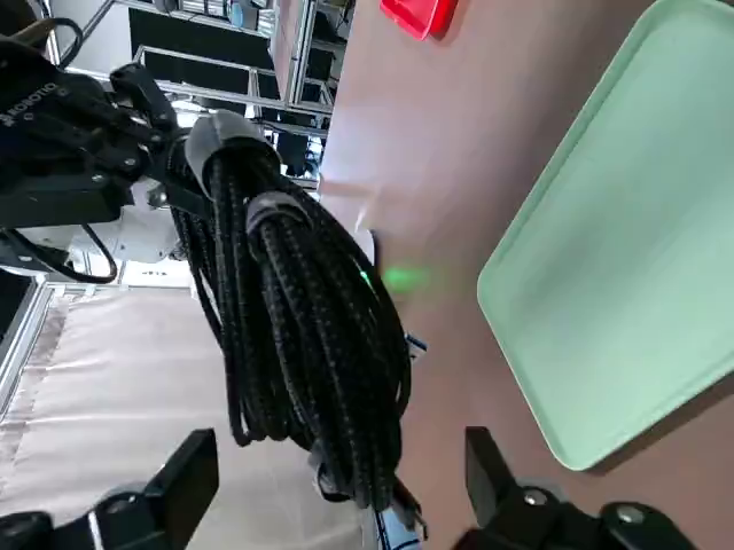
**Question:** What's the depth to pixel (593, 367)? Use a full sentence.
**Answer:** In this image, the depth of pixel (593, 367) is roughly 42.9 centimetres.

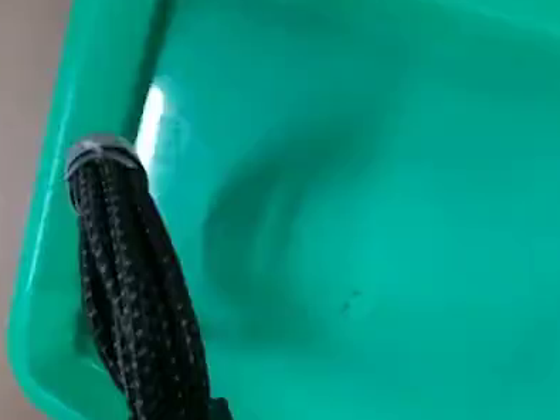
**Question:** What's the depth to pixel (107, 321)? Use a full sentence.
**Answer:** In this image, the depth of pixel (107, 321) is roughly 13.4 centimetres.

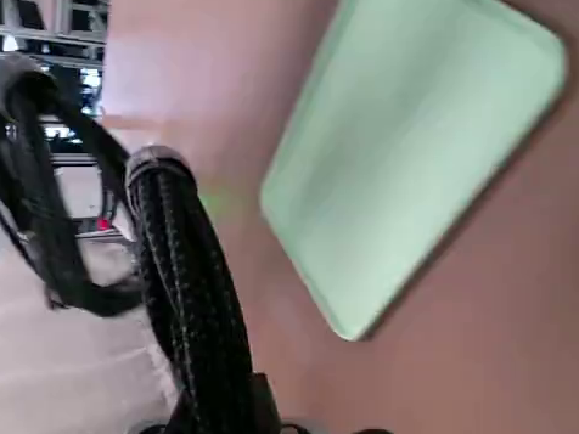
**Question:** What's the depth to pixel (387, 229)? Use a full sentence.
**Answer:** In this image, the depth of pixel (387, 229) is roughly 50.9 centimetres.

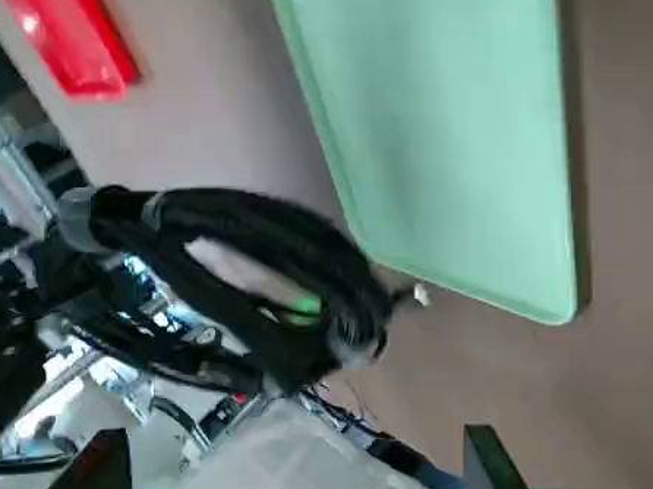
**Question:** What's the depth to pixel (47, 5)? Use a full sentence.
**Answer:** In this image, the depth of pixel (47, 5) is roughly 90.0 centimetres.

